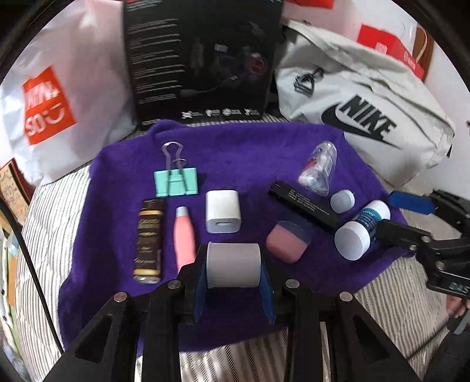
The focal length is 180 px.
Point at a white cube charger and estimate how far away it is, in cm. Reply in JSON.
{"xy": [222, 204], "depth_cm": 14.5}
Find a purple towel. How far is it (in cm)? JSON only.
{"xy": [240, 157], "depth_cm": 21.4}
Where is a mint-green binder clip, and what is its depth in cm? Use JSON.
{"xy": [180, 181], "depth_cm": 17.1}
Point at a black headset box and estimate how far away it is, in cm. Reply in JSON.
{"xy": [199, 60], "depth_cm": 17.9}
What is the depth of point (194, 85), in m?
0.209
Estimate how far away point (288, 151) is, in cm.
22.7
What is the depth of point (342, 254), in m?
0.147
